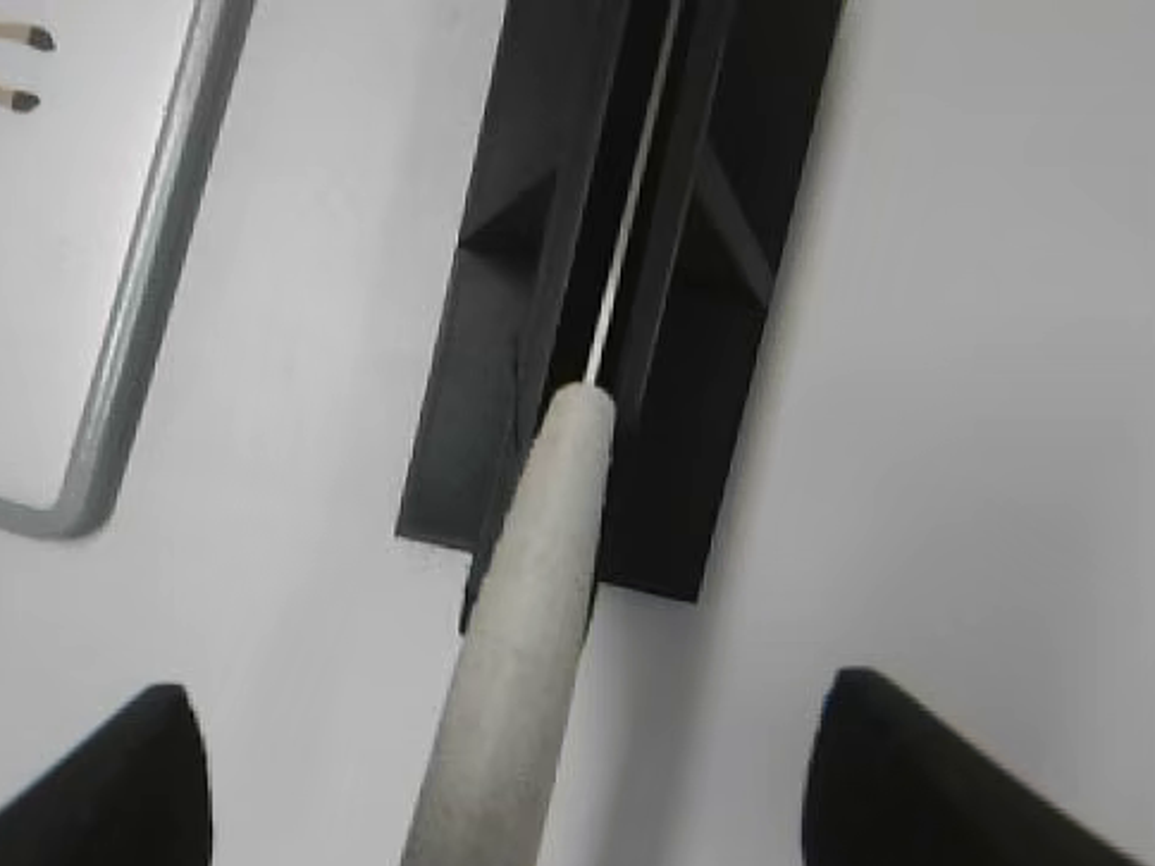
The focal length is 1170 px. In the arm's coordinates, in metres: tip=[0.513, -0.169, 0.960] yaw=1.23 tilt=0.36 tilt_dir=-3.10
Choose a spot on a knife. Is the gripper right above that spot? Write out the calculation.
Knife: at (485, 836)
Where the gripper would land: (544, 693)
Error right in the picture ≈ -0.007 m
Error up in the picture ≈ -0.018 m
Picture right, in the arm's axes = (cos(yaw), sin(yaw)) = (cos(1.23), sin(1.23)) = (0.334, 0.942)
Picture up, in the arm's axes = (-sin(yaw), cos(yaw)) = (-0.942, 0.334)
Move = error right · picture right + error up · picture up = -0.007 · (0.334, 0.942) + (-0.018) · (-0.942, 0.334) = (0.015, -0.013) m
New position = tip + move = (0.513, -0.169) + (0.015, -0.013) = (0.528, -0.182) m
Distance to move = √(0.015² + (-0.013)²) = 0.01985 m
Lined up (within 0.02 m)? 0.01985 < 0.02, so yes
